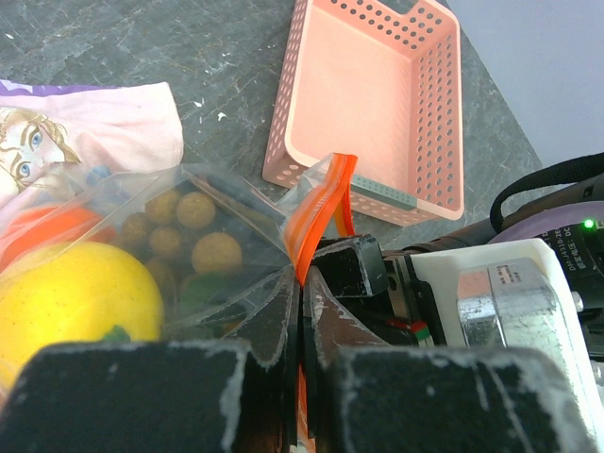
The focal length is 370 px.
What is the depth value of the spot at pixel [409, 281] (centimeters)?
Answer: 14.9 cm
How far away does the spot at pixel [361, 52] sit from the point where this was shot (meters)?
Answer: 0.497 m
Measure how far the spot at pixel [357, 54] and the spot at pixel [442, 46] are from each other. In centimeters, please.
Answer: 11.5 cm
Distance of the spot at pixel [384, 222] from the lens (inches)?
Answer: 17.5 in
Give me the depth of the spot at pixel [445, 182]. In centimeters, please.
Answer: 41.7 cm
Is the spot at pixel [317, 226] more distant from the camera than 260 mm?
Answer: no
